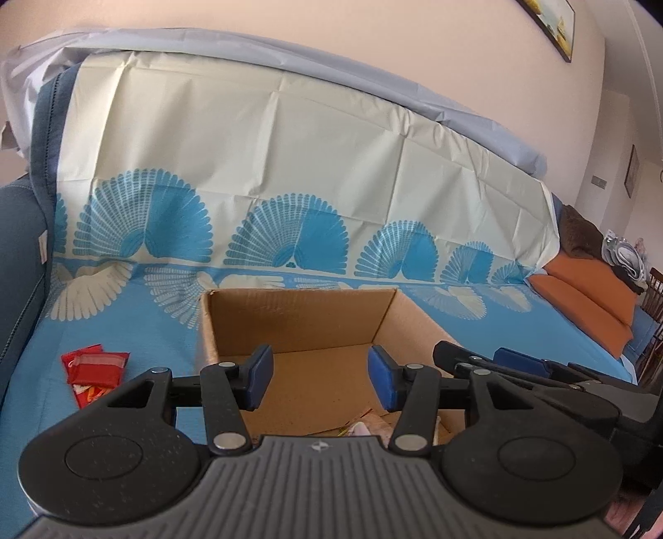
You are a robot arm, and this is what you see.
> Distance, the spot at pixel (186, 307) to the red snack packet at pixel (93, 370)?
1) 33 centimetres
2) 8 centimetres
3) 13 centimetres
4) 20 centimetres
4
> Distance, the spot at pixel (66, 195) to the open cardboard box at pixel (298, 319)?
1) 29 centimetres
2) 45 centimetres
2
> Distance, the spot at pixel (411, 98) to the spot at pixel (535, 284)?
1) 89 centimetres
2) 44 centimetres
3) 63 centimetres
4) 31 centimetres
1
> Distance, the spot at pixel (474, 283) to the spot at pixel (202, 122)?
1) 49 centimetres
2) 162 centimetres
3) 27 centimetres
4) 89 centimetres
4
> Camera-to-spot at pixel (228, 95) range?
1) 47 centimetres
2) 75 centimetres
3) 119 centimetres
1
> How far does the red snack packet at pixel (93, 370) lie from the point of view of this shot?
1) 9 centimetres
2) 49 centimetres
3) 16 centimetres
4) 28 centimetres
4
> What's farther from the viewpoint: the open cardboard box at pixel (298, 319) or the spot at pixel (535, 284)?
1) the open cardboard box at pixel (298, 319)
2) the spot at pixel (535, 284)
2
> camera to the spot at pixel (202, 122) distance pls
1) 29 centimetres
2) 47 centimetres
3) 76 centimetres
2
